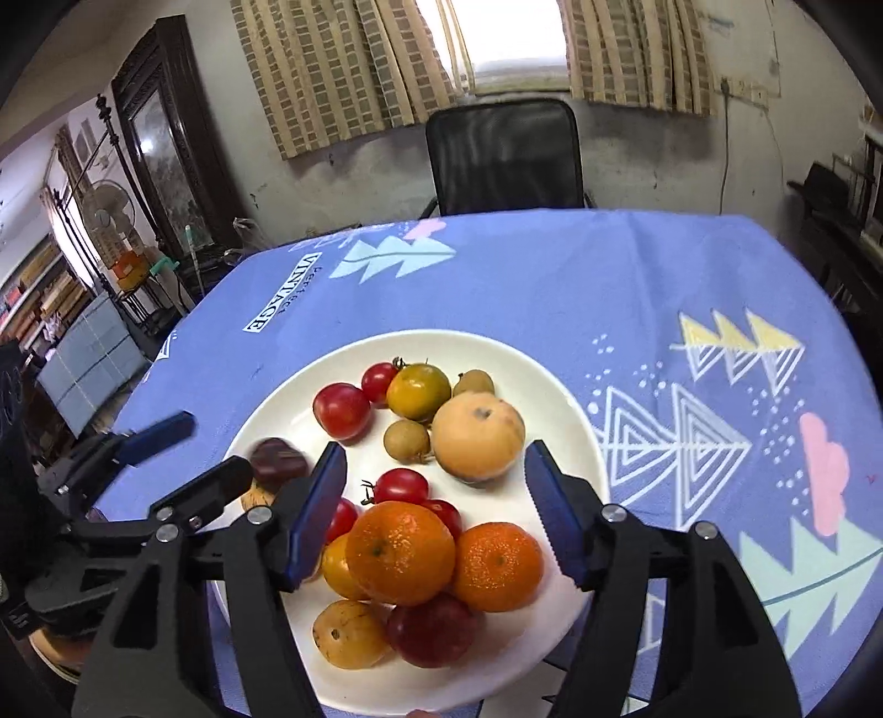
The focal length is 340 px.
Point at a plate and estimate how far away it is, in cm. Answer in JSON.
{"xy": [513, 642], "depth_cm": 11.4}
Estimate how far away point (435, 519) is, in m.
0.126
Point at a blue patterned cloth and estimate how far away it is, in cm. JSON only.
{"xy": [718, 380], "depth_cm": 18.8}
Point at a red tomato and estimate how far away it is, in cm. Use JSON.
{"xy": [341, 410], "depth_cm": 21.9}
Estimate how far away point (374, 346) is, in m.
0.264
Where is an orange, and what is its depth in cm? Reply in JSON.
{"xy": [400, 547], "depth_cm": 11.4}
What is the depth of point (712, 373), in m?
0.193
